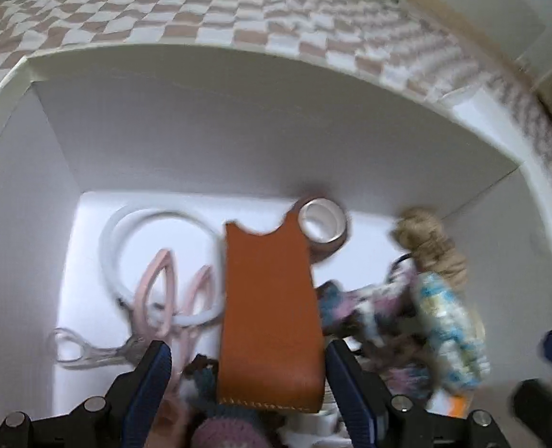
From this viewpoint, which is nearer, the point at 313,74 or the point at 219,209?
the point at 313,74

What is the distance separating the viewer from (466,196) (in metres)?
0.203

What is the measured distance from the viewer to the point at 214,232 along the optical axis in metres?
0.185

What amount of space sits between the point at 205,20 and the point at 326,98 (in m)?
0.285

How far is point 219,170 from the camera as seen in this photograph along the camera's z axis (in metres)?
0.174

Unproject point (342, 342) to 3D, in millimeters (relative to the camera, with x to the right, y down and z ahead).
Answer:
(27, 46, 107)

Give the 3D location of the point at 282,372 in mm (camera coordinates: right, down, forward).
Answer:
(3, 58, 104)

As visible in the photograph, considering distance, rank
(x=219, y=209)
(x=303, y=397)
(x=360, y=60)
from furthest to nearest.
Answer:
(x=360, y=60) > (x=219, y=209) > (x=303, y=397)

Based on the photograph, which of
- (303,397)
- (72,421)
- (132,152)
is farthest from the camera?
(132,152)

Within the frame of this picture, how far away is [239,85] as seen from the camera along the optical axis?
0.122 m

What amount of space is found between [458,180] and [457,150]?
36 mm

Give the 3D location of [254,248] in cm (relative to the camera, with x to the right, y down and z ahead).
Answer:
(-1.2, 1.3, 15.6)

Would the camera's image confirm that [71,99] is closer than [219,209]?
Yes

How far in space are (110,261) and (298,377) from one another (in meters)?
0.129

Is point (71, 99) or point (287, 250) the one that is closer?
point (71, 99)

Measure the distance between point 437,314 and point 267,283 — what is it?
0.307 ft

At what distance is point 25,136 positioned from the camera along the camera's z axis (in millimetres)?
94

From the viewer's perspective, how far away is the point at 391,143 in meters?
0.159

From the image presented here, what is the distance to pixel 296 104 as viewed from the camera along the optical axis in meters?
0.134

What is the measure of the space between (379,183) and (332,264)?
6.6 cm

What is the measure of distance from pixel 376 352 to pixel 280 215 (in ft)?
0.368

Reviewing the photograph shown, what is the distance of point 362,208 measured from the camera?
22.2cm

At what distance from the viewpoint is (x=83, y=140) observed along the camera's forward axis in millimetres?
132
